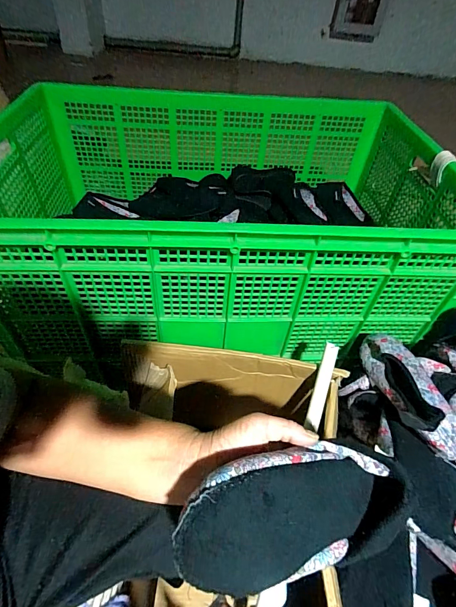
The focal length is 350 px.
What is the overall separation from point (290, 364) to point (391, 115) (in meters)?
0.842

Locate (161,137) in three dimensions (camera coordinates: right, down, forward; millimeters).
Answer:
(-204, -516, 1051)

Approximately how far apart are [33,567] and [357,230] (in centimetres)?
60.0

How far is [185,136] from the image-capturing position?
1056 mm

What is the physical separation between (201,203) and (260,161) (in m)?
0.245

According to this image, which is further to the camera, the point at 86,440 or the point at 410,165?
the point at 410,165

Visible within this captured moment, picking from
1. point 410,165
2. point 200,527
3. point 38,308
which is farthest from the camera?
point 410,165

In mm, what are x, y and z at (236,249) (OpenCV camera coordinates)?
(13, -95, 582)

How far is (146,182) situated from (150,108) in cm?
23.7

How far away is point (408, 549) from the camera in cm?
51.0

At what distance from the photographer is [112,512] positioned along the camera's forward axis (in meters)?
0.355

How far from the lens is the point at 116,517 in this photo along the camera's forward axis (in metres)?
0.352

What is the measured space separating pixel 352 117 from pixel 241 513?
114.0 centimetres

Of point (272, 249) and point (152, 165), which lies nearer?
point (272, 249)

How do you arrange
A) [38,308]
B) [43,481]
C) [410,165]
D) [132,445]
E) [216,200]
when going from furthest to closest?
[216,200], [410,165], [38,308], [43,481], [132,445]

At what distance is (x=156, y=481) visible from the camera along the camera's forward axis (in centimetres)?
32.1

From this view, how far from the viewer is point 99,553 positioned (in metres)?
0.351

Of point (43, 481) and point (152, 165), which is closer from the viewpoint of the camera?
point (43, 481)

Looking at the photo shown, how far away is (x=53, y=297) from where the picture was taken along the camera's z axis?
0.663 meters

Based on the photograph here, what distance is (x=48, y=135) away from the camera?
1026mm

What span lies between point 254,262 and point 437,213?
0.516 metres

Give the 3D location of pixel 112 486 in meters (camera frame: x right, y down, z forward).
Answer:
(-0.109, 0.170, 0.336)

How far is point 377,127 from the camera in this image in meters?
1.065
